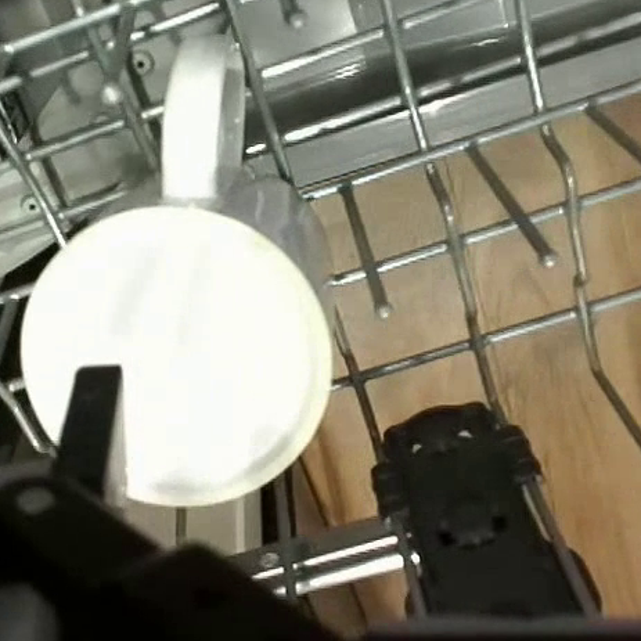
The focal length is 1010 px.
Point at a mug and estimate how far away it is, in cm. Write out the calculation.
Pixel: (211, 352)
Edge pixels: (98, 219), (333, 363)
Size in the image = sqrt((333 - 98)**2 + (363 - 219)**2) = 276 px
Actual size ~ 6.9 cm
Distance = focal length * actual size / size in the image = 1010 * 6.9 / 276 = 25.2 cm
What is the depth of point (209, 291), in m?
0.251
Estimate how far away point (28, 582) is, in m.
0.107
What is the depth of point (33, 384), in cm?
26.1
